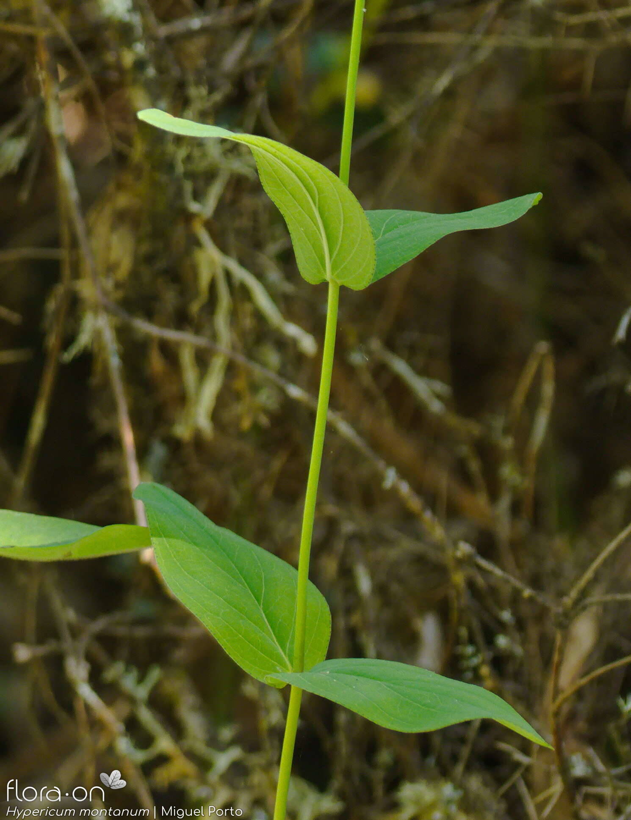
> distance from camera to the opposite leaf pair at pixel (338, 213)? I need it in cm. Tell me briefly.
Around 18.9 centimeters.
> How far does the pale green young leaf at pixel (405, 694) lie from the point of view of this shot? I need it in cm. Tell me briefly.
It's about 18.4 centimeters away.
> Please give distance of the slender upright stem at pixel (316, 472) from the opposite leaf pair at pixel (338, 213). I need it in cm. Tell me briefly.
Around 4.4 centimeters, point to point.
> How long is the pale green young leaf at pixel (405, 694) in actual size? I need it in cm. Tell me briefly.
Roughly 4.4 centimeters at its longest.
